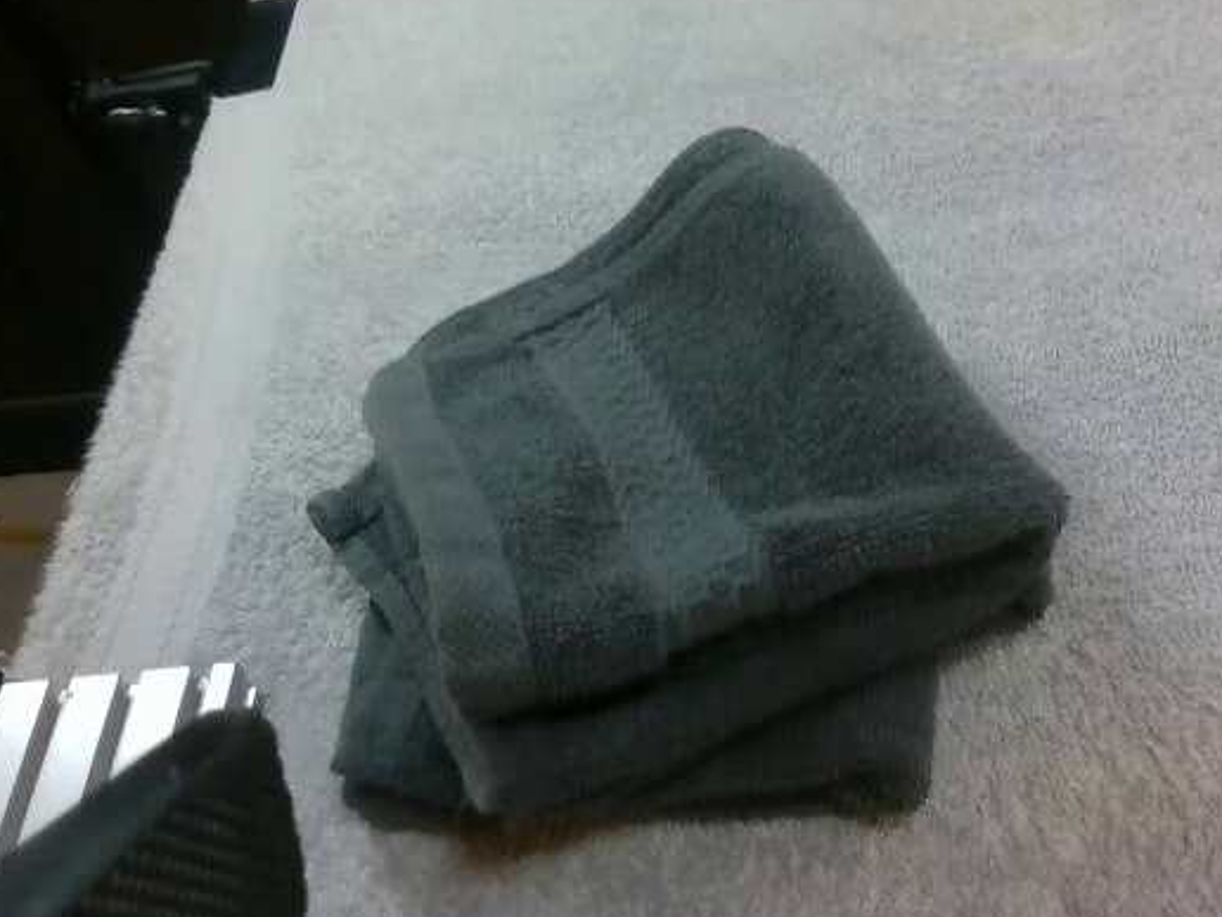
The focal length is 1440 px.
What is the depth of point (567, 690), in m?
0.297
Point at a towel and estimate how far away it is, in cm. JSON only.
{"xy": [687, 503], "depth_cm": 32.9}
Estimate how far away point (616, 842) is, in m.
0.336
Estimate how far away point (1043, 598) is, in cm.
36.6
